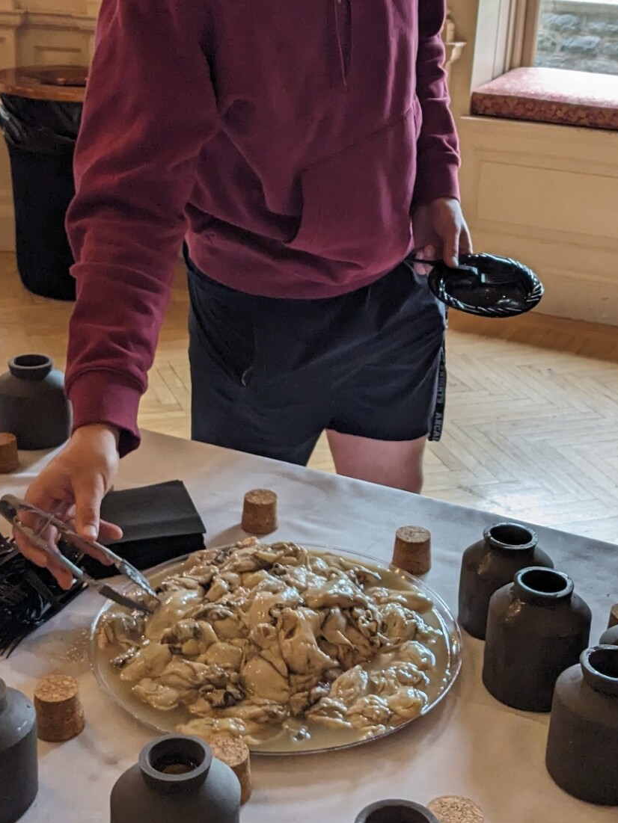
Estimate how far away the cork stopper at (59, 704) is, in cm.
99.8
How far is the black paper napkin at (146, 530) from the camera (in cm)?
126.4
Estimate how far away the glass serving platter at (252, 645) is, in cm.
107.6
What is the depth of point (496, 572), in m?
1.152
